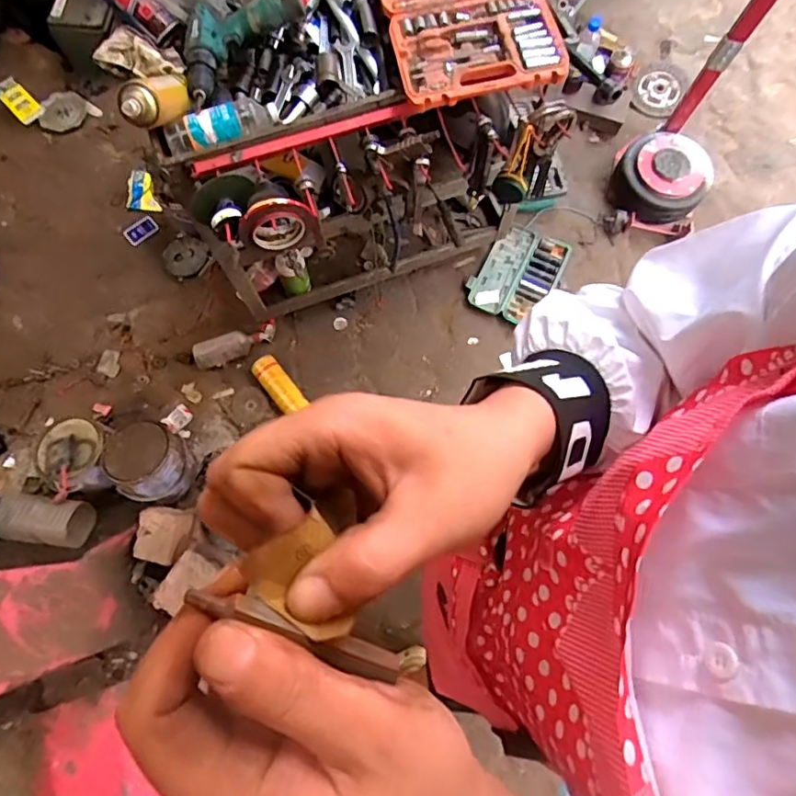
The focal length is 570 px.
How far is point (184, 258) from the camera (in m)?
1.580
